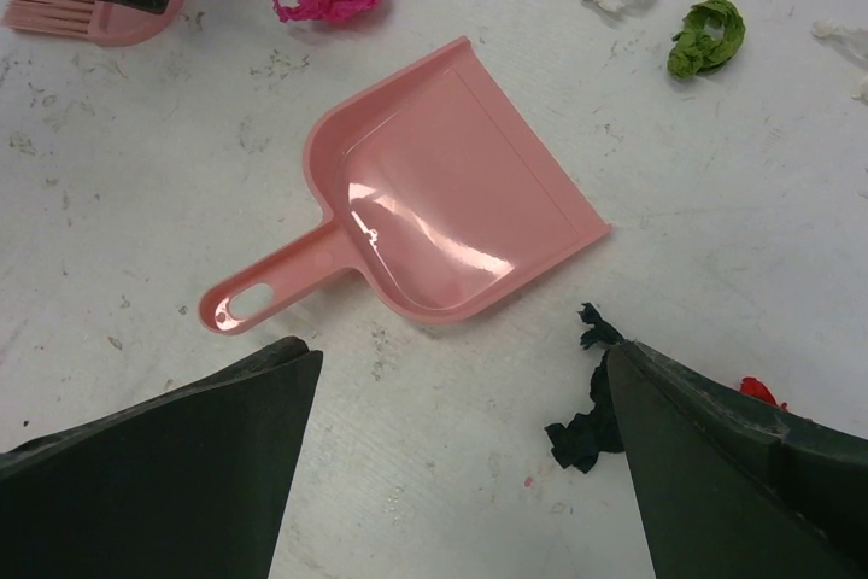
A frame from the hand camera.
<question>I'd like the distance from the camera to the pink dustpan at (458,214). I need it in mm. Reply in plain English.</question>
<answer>I'd estimate 301 mm.</answer>
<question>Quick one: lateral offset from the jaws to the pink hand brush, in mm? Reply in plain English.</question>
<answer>Roughly 225 mm to the left for the pink hand brush.</answer>
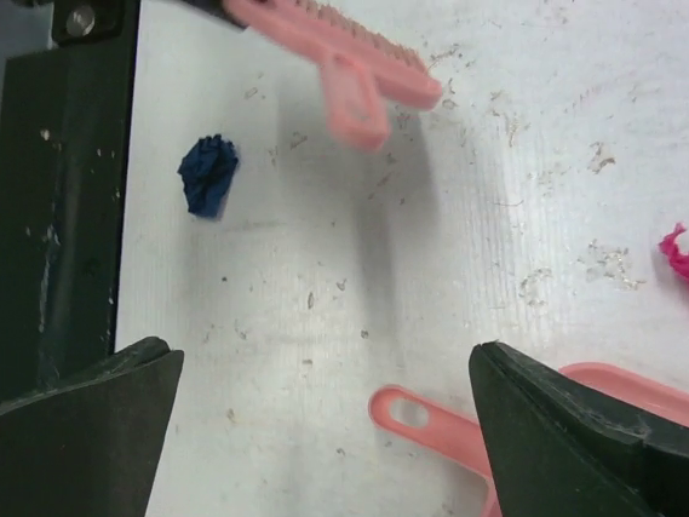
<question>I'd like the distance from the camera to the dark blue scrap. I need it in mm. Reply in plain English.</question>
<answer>I'd estimate 387 mm.</answer>
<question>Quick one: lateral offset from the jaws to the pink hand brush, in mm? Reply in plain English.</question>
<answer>Roughly 11 mm to the right for the pink hand brush.</answer>
